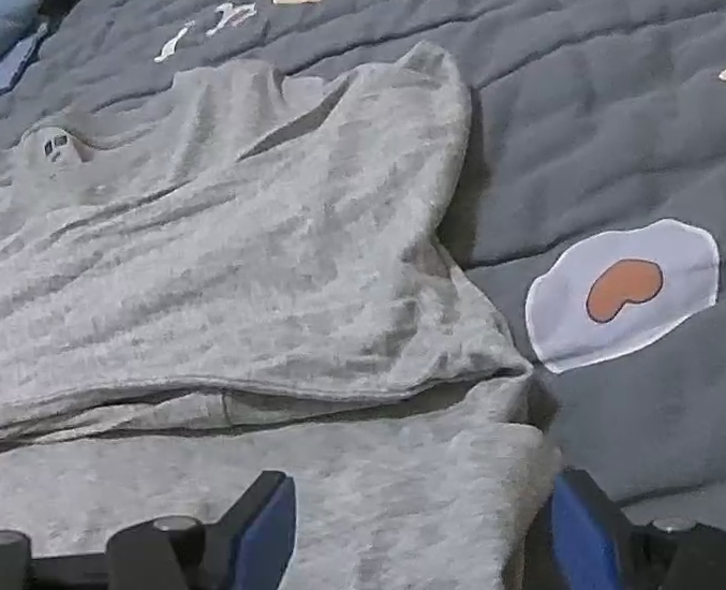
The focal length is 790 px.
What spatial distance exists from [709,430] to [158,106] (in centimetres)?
36.8

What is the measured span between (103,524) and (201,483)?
36mm

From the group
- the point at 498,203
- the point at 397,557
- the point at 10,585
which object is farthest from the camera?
the point at 498,203

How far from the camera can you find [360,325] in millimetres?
251

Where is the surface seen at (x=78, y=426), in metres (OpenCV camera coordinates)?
(-0.104, 0.047, 0.276)

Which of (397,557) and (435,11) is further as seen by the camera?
(435,11)

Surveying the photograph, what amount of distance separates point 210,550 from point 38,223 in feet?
1.039

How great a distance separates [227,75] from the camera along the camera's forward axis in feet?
1.427

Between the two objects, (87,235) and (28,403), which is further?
(87,235)

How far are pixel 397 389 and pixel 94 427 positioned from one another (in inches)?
4.47

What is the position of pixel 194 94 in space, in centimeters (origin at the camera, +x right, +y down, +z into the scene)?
(-9.5, -11.2, 43.3)

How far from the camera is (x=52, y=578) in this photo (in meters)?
0.089

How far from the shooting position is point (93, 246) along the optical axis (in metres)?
0.343

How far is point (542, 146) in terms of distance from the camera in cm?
32.1

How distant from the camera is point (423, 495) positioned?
0.196 m

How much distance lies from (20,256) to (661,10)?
33.9 centimetres

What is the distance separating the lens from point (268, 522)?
0.117 meters

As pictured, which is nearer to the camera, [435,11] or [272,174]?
[272,174]

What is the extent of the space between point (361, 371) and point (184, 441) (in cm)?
6.6

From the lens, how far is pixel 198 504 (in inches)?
9.34

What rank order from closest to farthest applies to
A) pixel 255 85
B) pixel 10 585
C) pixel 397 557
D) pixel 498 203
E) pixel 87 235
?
pixel 10 585
pixel 397 557
pixel 498 203
pixel 87 235
pixel 255 85

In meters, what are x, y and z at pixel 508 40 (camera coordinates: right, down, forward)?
(0.074, -0.132, 0.394)

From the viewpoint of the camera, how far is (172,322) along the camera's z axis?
28.8cm
